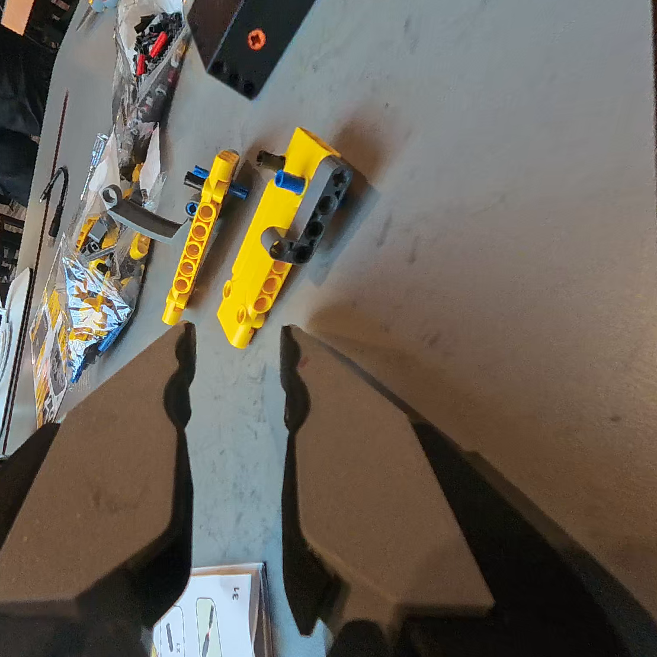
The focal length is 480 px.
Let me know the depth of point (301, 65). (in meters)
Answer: Approx. 0.195 m.
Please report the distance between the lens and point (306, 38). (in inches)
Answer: Approx. 7.8 in.
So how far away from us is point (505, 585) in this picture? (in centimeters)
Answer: Approx. 6.8 cm.
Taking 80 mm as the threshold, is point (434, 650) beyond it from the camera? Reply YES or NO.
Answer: NO.
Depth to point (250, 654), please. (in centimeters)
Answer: Approx. 13.4 cm.
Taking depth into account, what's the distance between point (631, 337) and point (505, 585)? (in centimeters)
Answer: Approx. 5.2 cm.
